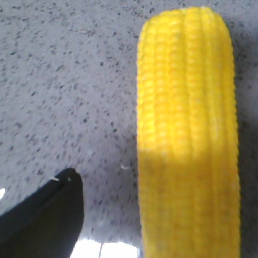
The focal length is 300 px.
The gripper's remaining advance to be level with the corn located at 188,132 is 0.8 in.
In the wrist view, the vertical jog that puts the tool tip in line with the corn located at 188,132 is 0.6 in up.
